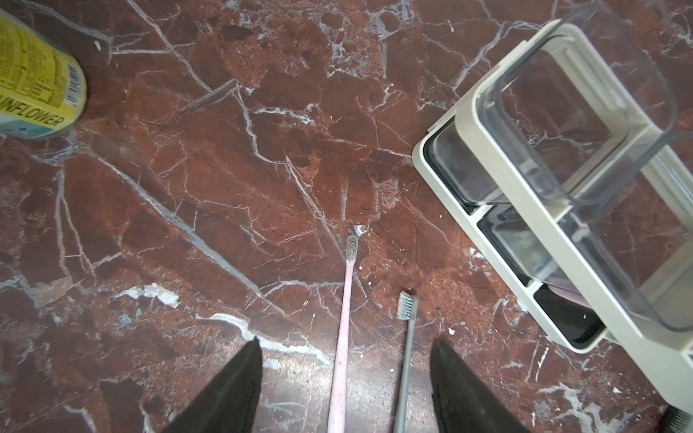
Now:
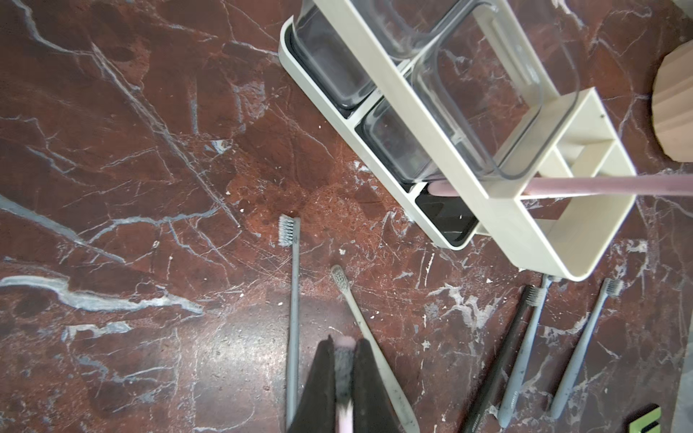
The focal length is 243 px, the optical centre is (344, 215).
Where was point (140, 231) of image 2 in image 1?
[297, 292]
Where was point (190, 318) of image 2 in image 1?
[321, 367]
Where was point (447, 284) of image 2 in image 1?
[562, 384]
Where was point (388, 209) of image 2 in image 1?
[500, 296]
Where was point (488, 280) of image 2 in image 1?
[616, 390]
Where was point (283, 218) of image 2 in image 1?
[403, 294]
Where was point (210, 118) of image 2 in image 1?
[354, 208]
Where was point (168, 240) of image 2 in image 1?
[314, 301]
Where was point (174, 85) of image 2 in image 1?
[333, 183]
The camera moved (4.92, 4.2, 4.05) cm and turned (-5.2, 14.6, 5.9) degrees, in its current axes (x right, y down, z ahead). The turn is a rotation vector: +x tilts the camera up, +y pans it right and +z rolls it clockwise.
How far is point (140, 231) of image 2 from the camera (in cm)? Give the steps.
Same point in image 1: (297, 292)
Lens distortion: small
With the camera's turn undone = (297, 292) rotated by (5.2, -14.6, -5.9) degrees = (238, 281)
Disparity in x = 238 - 140 = 98 px
Pixels from centre = 238 - 344 = -106 px
Depth = (focal length * move right - pixels from centre * move ahead) / disparity = (243 * 4.92 - (-106) * 4.05) / 98 = (1195.56 - (-429.3)) / 98 = 1624.86 / 98 = 16.6 cm
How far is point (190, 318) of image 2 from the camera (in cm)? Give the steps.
Same point in image 1: (321, 367)
Lens distortion: small, but non-square pixels can throw off triangulation
Depth by eye ~ 17.9 cm
